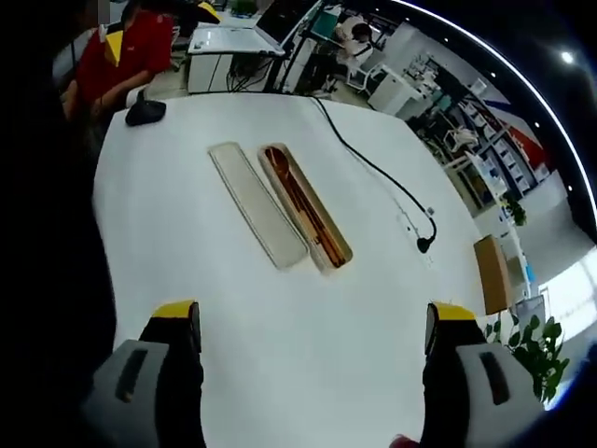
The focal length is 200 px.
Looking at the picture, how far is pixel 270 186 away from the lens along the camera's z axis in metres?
0.316

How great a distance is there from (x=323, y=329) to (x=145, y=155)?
398 millimetres

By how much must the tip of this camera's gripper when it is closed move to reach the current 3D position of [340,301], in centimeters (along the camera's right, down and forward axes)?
(3.6, 6.5, 13.9)

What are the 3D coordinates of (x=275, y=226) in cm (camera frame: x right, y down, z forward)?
(-4.8, 1.1, 28.5)

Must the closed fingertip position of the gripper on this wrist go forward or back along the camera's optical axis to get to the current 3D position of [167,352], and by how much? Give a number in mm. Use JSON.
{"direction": "back", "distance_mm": 75}

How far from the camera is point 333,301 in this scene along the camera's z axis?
263 millimetres

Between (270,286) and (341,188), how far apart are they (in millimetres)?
236

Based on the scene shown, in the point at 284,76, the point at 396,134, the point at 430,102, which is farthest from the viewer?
the point at 430,102

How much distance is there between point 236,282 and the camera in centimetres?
22.5

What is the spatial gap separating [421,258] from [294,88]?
2187mm

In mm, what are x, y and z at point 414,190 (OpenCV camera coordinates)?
(311, -82, 516)

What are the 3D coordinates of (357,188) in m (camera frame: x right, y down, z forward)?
(0.104, -0.065, 0.405)

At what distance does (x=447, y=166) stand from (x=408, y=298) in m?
2.955

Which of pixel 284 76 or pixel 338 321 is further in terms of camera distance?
pixel 284 76

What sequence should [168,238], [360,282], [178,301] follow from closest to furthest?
[178,301] → [168,238] → [360,282]

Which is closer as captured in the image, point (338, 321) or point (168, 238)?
point (168, 238)

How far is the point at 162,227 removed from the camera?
21.3 cm

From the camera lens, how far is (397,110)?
9.631 feet

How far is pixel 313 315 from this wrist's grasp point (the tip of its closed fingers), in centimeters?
13.6

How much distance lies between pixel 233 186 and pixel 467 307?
0.660 m

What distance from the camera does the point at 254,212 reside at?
0.281 meters

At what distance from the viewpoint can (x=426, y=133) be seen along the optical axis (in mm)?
3537

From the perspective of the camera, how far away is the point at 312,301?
251 millimetres

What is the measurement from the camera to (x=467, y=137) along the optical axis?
2.886 m

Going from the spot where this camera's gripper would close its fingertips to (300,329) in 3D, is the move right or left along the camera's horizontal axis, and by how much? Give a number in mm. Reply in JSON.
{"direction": "left", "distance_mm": 21}

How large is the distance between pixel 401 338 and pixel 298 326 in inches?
7.57

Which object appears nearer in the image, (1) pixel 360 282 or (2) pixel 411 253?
(1) pixel 360 282
